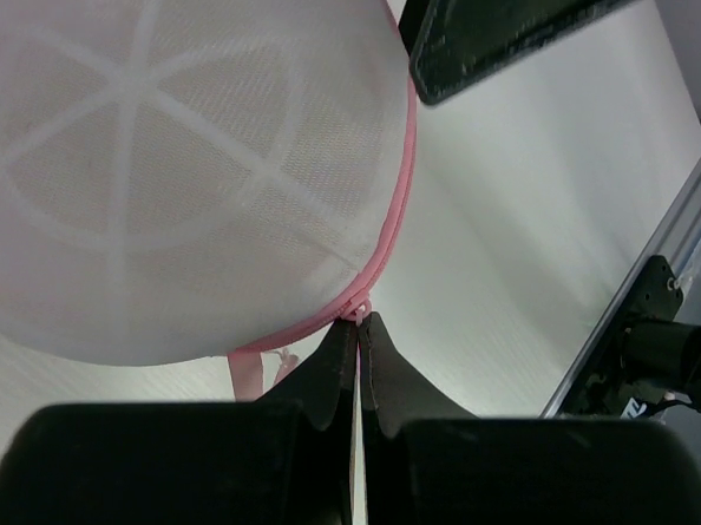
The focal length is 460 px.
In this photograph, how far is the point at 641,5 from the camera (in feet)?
1.454

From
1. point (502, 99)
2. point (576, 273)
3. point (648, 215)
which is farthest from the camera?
point (648, 215)

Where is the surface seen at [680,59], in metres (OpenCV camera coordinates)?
(0.360, -0.221, 0.494)

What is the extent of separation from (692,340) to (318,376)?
418 mm

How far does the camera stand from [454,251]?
1.109 ft

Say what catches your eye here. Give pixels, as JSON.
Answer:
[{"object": "laundry bag", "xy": [172, 158]}]

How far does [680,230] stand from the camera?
0.494m

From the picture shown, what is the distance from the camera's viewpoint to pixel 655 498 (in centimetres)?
2.9

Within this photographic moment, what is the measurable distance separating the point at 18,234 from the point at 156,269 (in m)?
0.039

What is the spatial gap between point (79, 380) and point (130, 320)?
130mm

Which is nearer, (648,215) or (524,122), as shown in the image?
(524,122)

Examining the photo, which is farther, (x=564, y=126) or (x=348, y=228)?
(x=564, y=126)

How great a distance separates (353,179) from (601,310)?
0.395 m

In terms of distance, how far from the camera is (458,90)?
11.4 cm

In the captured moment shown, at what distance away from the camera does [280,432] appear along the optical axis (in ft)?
0.116

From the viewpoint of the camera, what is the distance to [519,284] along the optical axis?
1.230ft

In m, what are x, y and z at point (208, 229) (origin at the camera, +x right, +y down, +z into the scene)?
(-0.038, -0.009, 0.122)

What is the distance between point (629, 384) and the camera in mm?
429
